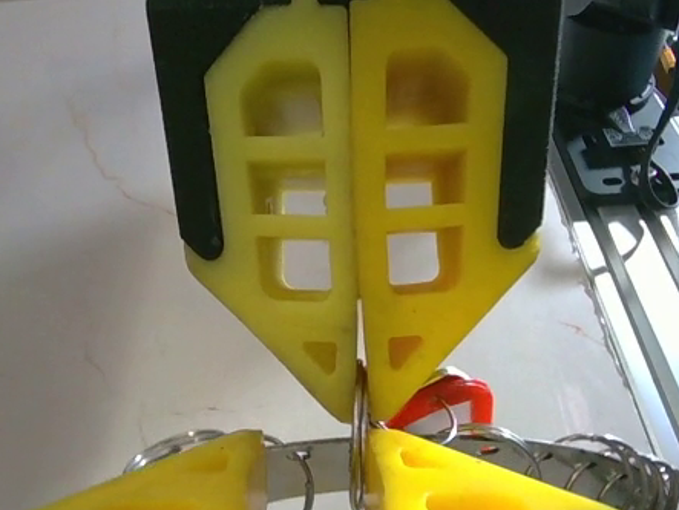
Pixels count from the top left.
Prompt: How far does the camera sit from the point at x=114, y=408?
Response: 29.0 centimeters

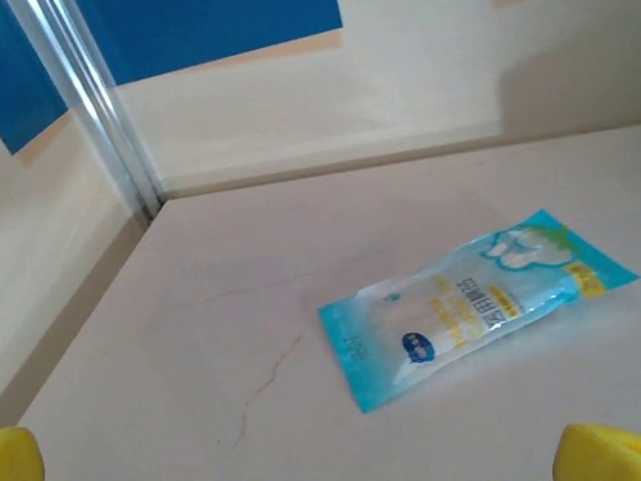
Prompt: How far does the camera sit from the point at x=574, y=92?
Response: 48.5 centimeters

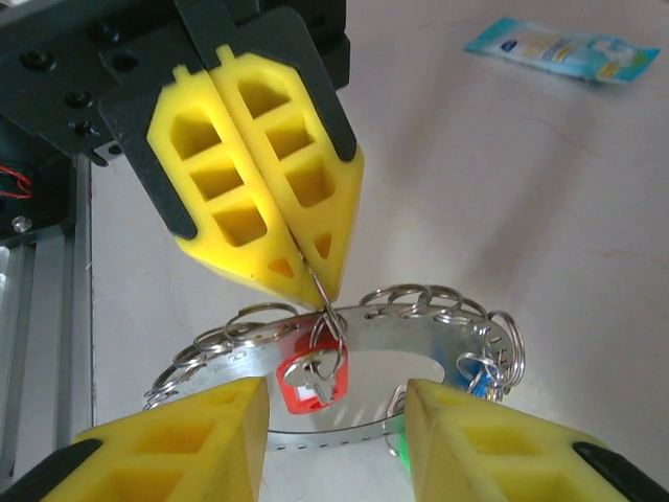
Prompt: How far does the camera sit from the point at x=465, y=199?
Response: 32.7 centimeters

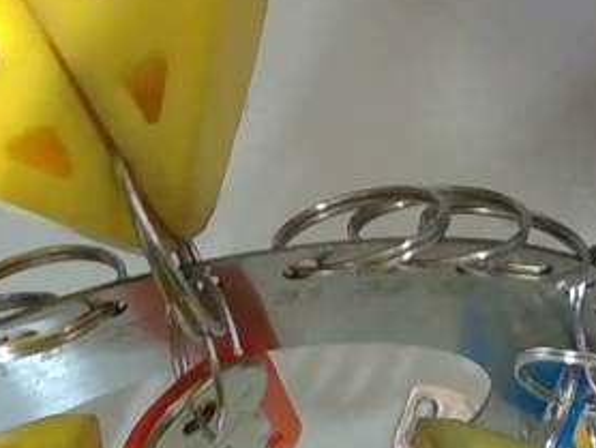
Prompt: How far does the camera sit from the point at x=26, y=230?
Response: 27.3 centimeters

